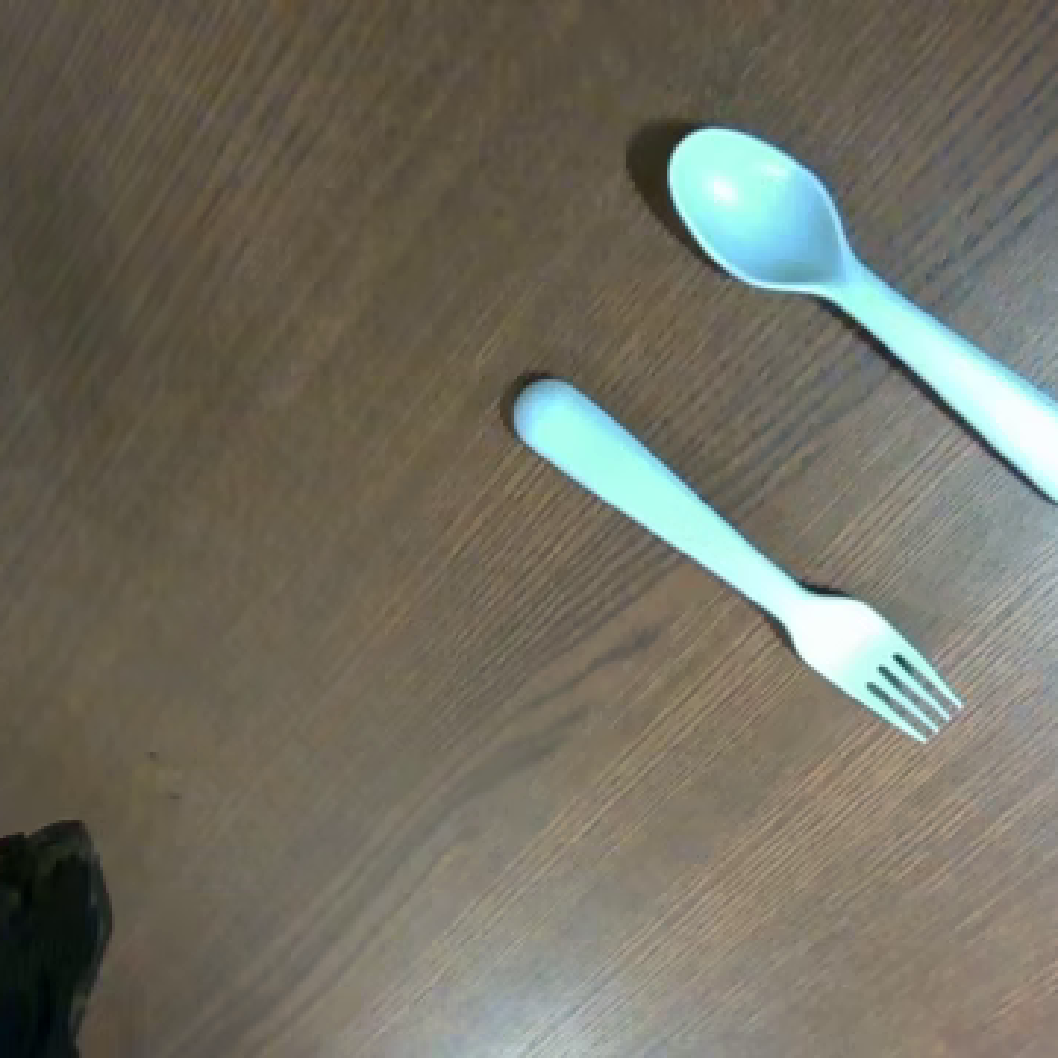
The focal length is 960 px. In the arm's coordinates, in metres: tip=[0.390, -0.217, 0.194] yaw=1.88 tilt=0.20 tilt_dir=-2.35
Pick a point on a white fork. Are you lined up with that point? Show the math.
White fork: at (736, 559)
Going straight down, the gripper lands at: (632, 481)
Gap right in the picture: about 0.032 m
Gap up in the picture: about -0.024 m
Picture right, in the arm's axes = (cos(yaw), sin(yaw)) = (cos(1.88), sin(1.88)) = (-0.304, 0.953)
Picture up, in the arm's axes = (-sin(yaw), cos(yaw)) = (-0.953, -0.304)
Move = gap right * picture right + gap up * picture up = 0.032 * (-0.304, 0.953) + (-0.024) * (-0.953, -0.304) = (0.013, 0.038) m
Goal = tip + move = (0.390, -0.217) + (0.013, 0.038) = (0.403, -0.179) m
Distance to move = sqrt(0.013^2 + 0.038^2) = 0.040 m
Lined up (within 0.02 m)? 0.040 >= 0.02, so no
